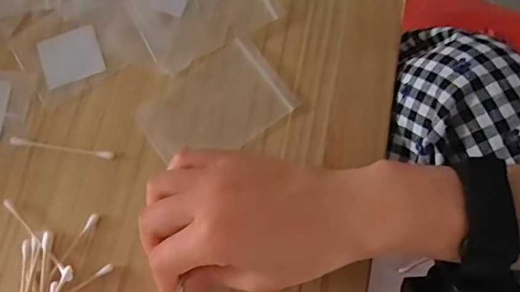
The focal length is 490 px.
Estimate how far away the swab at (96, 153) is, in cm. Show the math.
Edge pixels: (9, 140), (114, 156)
Actual size ≈ 7.1 cm
Size in pixels = √((114 - 9)² + (156 - 140)²) = 106 px
Depth = focal length × actual size / size in pixels = 490 × 7.1 / 106 = 32.8 cm
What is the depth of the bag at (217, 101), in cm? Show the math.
Edge pixels: (156, 152), (273, 69)
Actual size ≈ 9.9 cm
Size in pixels = √((273 - 156)² + (152 - 69)²) = 143 px
Depth = focal length × actual size / size in pixels = 490 × 9.9 / 143 = 33.9 cm
